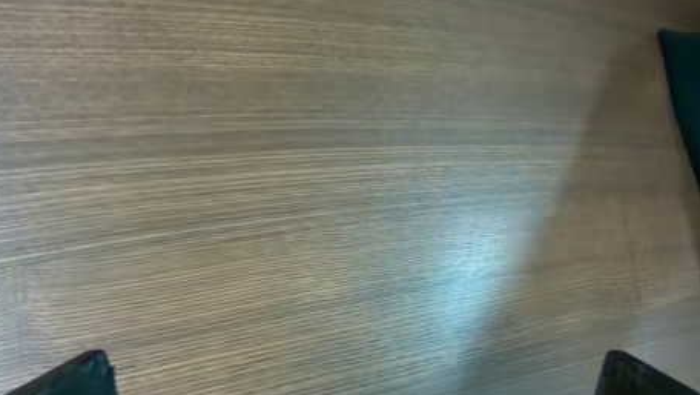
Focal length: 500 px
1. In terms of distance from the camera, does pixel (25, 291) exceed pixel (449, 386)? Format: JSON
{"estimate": false}
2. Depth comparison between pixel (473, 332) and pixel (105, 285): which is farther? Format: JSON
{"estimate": "pixel (473, 332)"}
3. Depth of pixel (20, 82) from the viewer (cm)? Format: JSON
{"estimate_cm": 26.2}
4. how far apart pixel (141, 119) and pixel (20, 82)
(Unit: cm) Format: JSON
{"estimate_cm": 6.1}
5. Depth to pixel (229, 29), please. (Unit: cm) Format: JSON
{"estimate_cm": 31.5}
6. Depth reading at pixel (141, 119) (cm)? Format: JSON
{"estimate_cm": 28.3}
